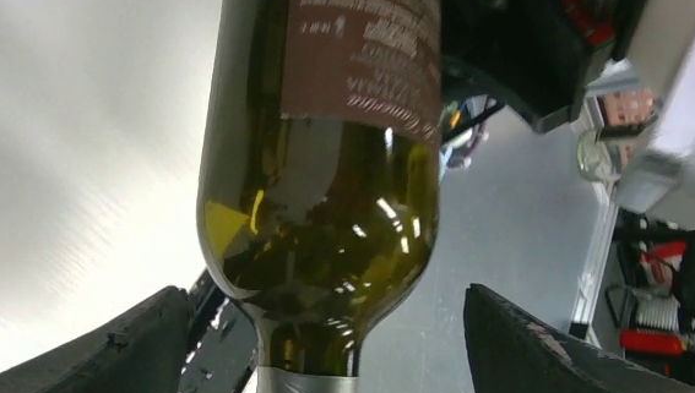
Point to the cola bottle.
This image doesn't seem to have a cola bottle in it.
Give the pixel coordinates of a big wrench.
The camera can't see the big wrench from here.
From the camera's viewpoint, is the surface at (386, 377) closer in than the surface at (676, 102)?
No
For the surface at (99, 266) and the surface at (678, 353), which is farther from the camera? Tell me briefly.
The surface at (678, 353) is the farther one.
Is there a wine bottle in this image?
Yes
